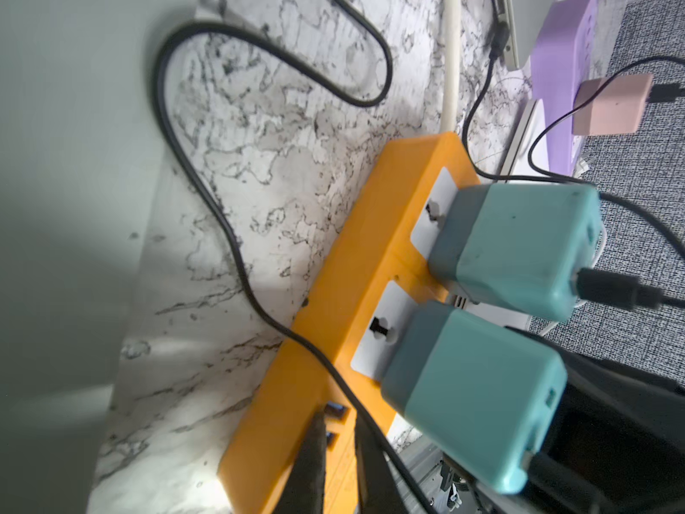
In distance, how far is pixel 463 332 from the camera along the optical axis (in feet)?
0.317

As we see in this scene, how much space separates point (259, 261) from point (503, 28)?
0.661 feet

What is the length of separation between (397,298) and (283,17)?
9.2 centimetres

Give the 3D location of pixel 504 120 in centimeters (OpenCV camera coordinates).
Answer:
(12.1, -9.6, 22.2)

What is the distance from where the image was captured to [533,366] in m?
0.083

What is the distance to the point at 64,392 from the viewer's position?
2.37 inches

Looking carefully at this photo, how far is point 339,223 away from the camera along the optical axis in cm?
11.9

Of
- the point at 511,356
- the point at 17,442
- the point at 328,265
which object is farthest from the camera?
the point at 328,265

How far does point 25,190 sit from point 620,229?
783 mm

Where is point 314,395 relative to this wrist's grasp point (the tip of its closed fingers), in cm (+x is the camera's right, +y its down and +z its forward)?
(-0.6, -1.0, -0.3)

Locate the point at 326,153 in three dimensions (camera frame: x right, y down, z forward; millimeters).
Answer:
(-6, -35, 106)

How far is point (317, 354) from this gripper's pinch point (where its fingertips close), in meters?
0.022

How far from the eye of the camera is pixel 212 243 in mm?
83

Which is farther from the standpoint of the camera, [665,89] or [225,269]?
[665,89]

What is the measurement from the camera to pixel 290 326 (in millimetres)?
112

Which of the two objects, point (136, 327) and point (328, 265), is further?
point (328, 265)

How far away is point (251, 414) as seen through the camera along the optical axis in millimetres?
104

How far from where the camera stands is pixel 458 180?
12.4 cm

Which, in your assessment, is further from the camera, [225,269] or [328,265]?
[328,265]

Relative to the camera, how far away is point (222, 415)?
0.099 m

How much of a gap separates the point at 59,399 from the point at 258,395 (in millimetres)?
58

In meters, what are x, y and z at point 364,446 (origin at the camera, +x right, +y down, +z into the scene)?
(0.006, 0.047, 0.076)

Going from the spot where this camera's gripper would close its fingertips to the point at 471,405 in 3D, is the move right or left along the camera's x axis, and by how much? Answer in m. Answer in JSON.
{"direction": "right", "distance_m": 0.042}

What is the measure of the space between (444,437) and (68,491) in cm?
9.9

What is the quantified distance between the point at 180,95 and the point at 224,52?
1.7 centimetres

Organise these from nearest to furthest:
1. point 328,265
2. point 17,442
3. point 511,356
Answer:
1. point 17,442
2. point 511,356
3. point 328,265

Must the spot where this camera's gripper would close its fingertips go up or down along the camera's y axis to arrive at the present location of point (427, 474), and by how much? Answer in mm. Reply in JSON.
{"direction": "down", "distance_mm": 156}
